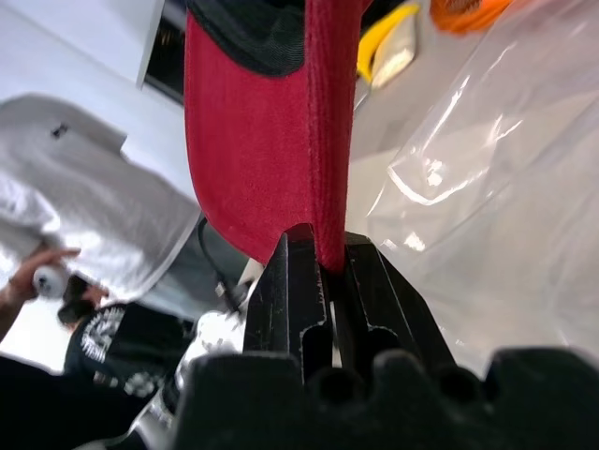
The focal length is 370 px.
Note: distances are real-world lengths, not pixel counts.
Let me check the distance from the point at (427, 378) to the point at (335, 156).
It's about 3.9 centimeters.

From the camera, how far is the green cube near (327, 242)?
I can't tell, because I don't see any green cube.

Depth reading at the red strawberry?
I can't spot any red strawberry.

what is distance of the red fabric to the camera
Depth: 17.7 centimeters.

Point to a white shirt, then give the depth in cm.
(104, 205), 96.5 centimeters

